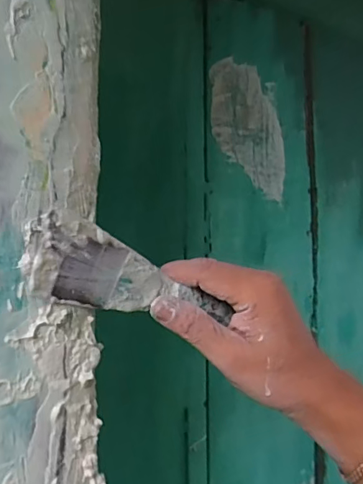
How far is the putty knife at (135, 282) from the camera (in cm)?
29.3
